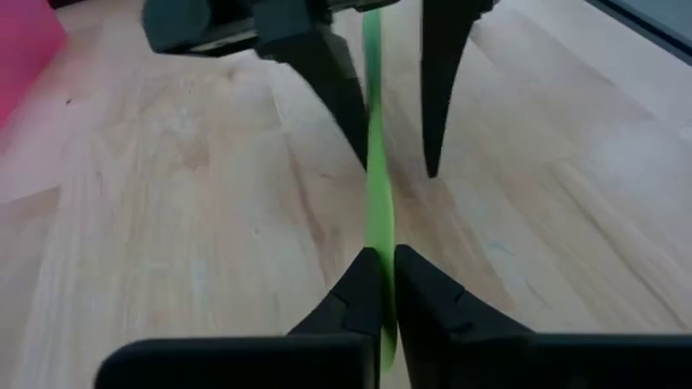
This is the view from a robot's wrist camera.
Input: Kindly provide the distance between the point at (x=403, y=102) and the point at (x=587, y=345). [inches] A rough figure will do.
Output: 8 in.
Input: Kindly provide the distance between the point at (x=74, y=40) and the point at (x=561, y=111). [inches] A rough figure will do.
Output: 16 in.
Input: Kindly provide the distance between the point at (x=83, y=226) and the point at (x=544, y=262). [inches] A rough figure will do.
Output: 9 in.
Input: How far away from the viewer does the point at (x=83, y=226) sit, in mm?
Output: 191 mm.
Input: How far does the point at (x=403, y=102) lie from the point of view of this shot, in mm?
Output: 212 mm.
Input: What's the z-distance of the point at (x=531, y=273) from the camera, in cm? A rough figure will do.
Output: 14 cm.
